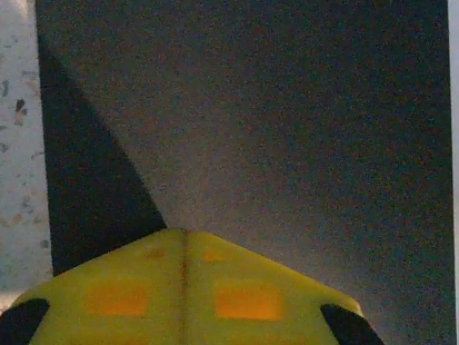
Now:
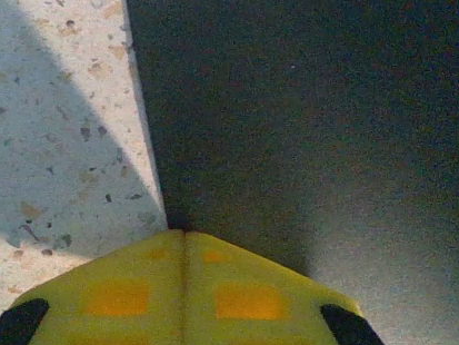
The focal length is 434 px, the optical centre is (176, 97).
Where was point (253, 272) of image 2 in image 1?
on the gripper
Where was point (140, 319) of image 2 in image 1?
on the gripper
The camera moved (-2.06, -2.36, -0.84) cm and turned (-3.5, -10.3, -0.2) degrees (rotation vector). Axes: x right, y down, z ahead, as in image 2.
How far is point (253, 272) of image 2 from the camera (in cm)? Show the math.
In image 1: it moves with the camera, so can't triangulate
Estimated depth: about 7.3 cm
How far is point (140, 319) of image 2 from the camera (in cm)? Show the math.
In image 1: it moves with the camera, so can't triangulate
Estimated depth: about 6.0 cm
